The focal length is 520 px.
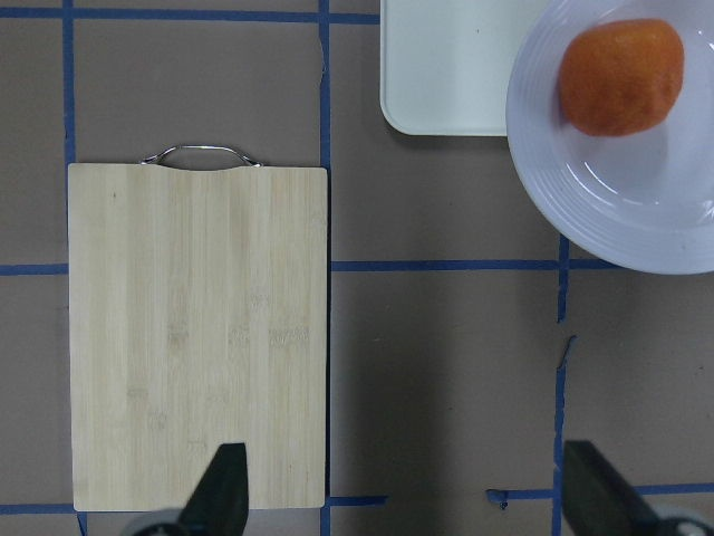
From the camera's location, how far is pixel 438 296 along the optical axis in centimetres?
51.9

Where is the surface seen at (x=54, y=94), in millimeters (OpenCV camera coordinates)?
(-291, -163, 485)

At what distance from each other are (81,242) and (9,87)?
162mm

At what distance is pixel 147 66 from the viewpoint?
0.489m

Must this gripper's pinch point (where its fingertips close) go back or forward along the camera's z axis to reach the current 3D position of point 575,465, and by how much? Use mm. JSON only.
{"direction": "back", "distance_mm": 22}

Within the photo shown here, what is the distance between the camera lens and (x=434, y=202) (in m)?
0.513

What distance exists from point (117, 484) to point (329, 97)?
42.6cm

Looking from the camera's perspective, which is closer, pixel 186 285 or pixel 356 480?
pixel 186 285

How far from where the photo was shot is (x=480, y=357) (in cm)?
52.4

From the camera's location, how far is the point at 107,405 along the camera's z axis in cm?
49.2

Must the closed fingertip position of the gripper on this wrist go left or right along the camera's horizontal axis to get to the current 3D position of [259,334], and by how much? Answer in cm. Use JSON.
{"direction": "left", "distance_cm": 11.0}

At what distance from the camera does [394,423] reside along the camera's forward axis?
0.524 meters

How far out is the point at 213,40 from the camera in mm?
492

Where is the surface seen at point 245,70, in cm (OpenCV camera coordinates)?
(-11.1, -18.8, 49.5)

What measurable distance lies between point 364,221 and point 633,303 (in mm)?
288

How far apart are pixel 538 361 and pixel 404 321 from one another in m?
0.144

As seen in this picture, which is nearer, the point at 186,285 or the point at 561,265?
the point at 186,285

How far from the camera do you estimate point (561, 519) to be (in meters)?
0.539

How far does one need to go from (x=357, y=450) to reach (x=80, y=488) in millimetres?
269

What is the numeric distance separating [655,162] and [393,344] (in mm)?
279

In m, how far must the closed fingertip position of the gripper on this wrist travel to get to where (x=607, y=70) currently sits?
0.296

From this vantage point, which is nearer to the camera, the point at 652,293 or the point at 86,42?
the point at 86,42

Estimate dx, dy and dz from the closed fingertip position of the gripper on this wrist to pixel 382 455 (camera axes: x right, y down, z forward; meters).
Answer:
(0.009, 0.133, 0.364)

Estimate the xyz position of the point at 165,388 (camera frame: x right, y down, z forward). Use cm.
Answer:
(-18.8, 11.6, 49.4)

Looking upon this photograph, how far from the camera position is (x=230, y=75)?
1.622ft
